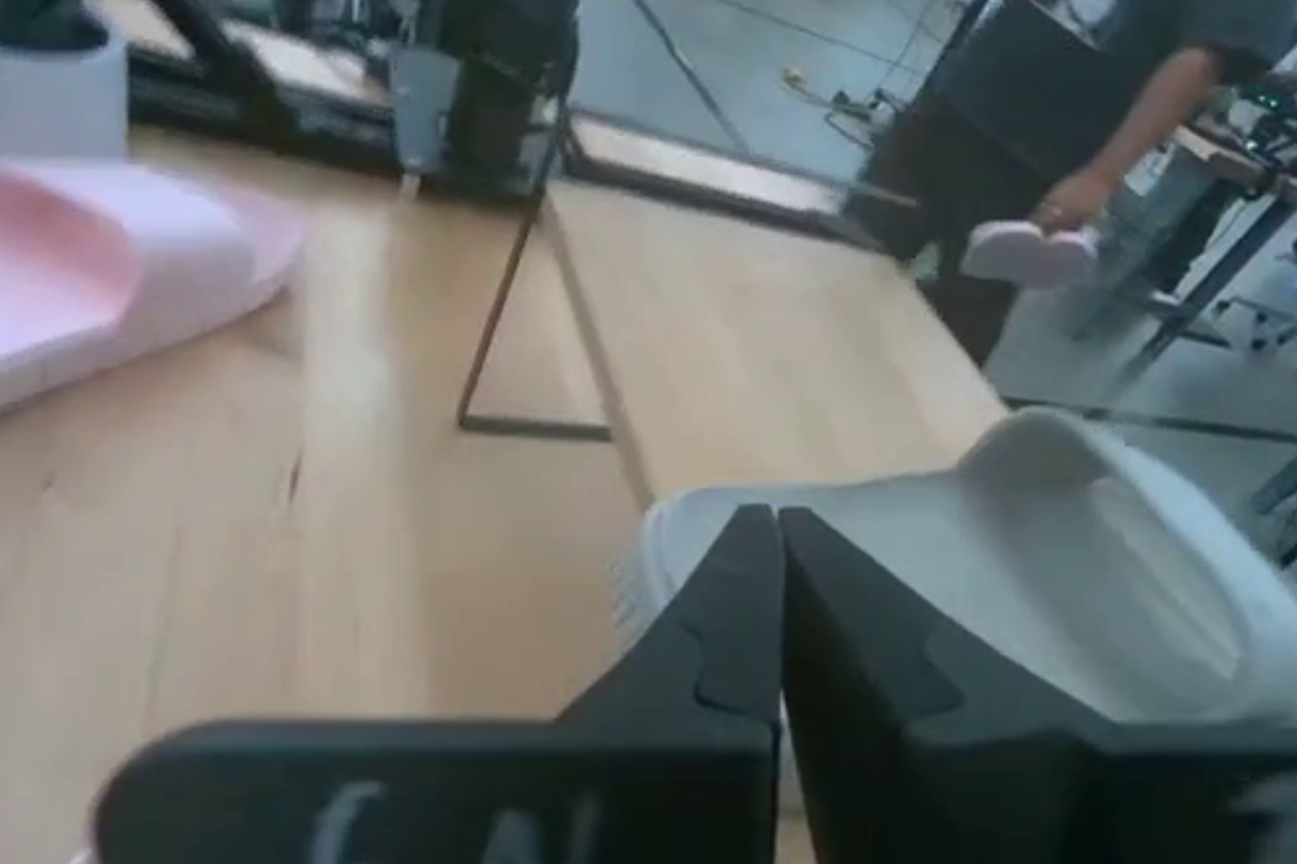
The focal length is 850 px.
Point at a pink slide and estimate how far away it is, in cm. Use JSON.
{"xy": [84, 262], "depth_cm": 37.4}
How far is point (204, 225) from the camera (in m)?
0.40
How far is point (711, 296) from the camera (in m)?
0.36
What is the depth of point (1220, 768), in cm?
3.4
